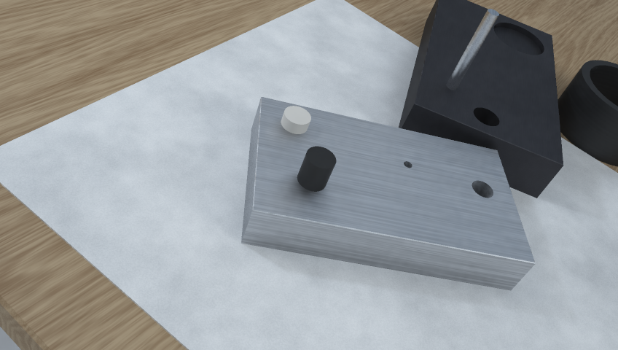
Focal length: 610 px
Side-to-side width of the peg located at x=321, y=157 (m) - 0.018 metres
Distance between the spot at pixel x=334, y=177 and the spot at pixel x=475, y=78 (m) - 0.188 metres
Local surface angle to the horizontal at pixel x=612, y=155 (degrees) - 90°
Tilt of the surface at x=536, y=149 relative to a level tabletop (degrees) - 1°
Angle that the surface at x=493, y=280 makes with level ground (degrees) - 90°
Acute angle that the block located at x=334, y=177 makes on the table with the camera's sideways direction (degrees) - 1°
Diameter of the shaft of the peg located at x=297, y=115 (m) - 0.018 metres
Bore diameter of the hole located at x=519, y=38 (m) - 0.051 metres
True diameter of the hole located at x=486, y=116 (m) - 0.021 metres
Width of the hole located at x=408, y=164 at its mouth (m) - 0.006 metres
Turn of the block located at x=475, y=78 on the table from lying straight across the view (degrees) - 75°
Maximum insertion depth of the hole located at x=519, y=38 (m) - 0.005 metres
